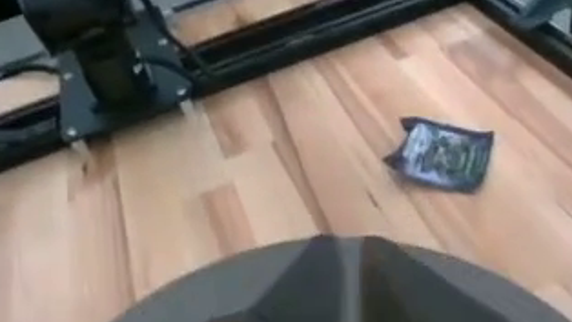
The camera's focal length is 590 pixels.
(1) please estimate depth for the spot at pixel (8, 135)
(Unit: centimeters) Format: JSON
Solution: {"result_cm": 55.8}
(2) When you look at this photo, can you tell me which of the two, the spot at pixel (458, 261) or the spot at pixel (255, 202), is positioned farther away from the camera that took it? Format: JSON
Solution: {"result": "spot at pixel (255, 202)"}
(3) Does the camera see the spot at pixel (168, 39) from a shorter distance than the spot at pixel (308, 286)? Format: JSON
Solution: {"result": false}
(4) From the camera, how far is the spot at pixel (407, 68)? (Unit: centimeters) Format: JSON
Solution: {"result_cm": 55.1}
(5) Length of the straight line joining the spot at pixel (168, 39) and the spot at pixel (458, 261)? (Unit: centimeters) Format: JSON
Solution: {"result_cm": 39.2}
(6) Checking: how far is the spot at pixel (527, 151) from my camera right now? (Unit: centimeters) Format: JSON
Solution: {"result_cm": 44.1}
(7) In the actual world, the spot at pixel (527, 151) is how far from the spot at pixel (8, 135)? (Unit: centimeters) Format: JSON
Solution: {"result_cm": 45.9}
